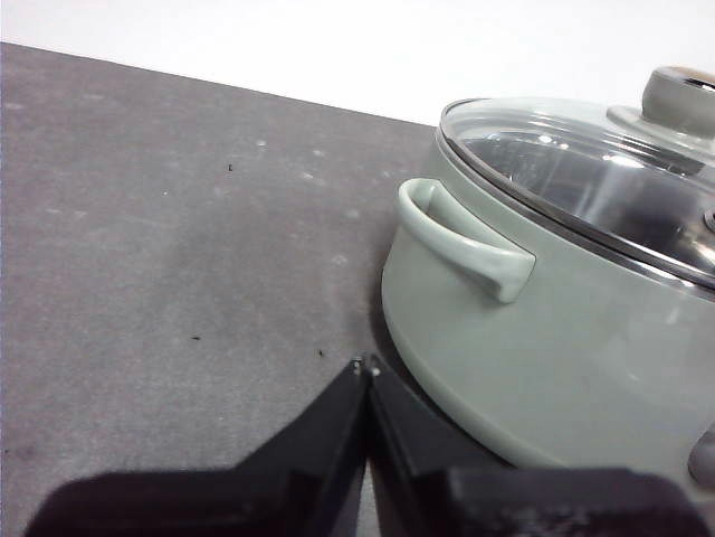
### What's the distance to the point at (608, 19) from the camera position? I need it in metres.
about 0.765 metres

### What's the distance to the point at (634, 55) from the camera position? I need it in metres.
about 0.804 metres

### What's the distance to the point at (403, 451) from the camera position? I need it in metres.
about 0.083 metres

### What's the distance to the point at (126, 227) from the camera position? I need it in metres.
about 0.371 metres

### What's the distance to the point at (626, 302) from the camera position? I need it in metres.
about 0.194 metres

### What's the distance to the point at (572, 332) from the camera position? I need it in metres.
about 0.208 metres

